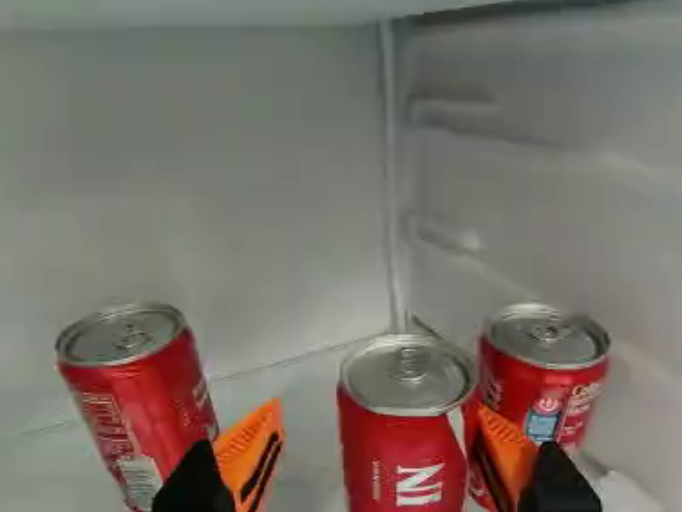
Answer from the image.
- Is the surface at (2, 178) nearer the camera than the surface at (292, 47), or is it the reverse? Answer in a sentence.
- I'd say the surface at (2, 178).
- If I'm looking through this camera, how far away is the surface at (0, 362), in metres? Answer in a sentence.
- I'd estimate 0.300m.
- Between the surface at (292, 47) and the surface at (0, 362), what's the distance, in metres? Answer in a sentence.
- It comes to 0.291m.
